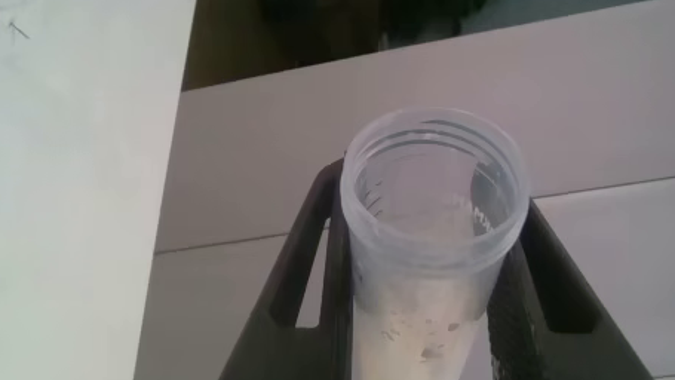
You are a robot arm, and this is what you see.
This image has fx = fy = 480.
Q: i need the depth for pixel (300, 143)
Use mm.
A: The camera is 1201 millimetres from pixel (300, 143).
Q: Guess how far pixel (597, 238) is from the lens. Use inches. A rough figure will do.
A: 40 inches from the camera.
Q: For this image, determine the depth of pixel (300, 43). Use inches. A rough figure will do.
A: It's 145 inches away.
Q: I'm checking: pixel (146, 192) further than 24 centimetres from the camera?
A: Yes.
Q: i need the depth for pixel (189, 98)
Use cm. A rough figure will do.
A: 128 centimetres.
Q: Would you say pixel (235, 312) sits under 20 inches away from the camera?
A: No.
